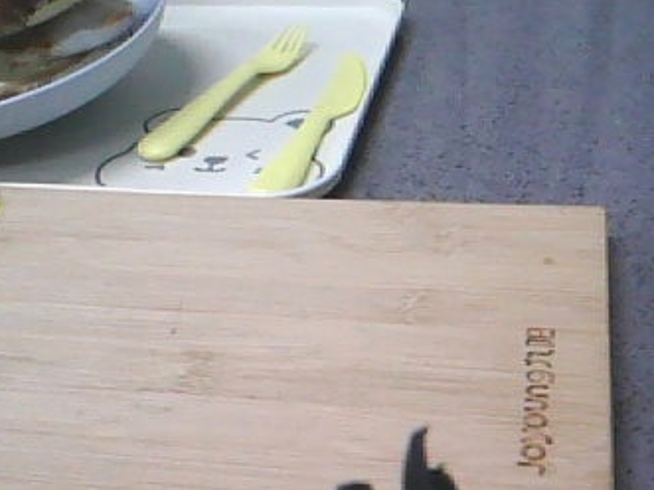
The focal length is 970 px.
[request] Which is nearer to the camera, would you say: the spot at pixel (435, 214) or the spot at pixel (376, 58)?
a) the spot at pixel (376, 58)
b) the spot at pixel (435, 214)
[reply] b)
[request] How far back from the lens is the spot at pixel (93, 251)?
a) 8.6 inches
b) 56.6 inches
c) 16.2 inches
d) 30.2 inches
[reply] c)
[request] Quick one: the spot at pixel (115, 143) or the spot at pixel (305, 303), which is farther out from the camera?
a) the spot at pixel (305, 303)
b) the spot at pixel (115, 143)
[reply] b)
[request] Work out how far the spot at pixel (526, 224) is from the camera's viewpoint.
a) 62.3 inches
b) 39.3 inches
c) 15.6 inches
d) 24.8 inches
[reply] c)
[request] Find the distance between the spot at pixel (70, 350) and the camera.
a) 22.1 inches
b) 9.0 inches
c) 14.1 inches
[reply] c)
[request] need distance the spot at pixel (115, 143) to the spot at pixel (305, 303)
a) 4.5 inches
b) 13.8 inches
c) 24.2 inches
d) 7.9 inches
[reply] d)
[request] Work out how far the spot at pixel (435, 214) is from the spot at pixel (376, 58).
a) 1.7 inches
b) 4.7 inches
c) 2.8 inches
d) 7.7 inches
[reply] d)
